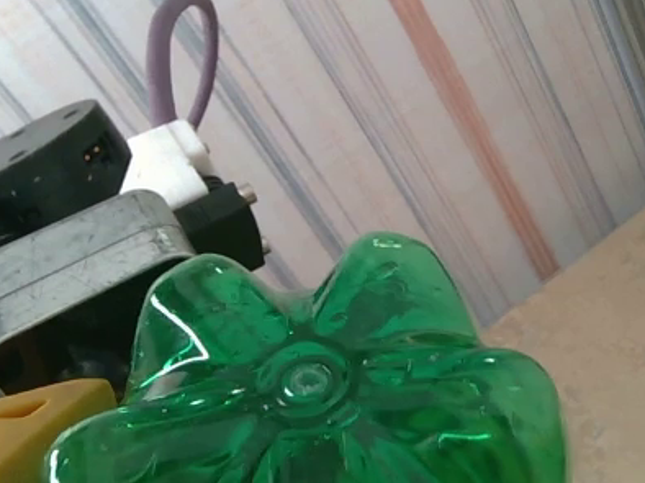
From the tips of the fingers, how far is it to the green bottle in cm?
roughly 1.8 cm
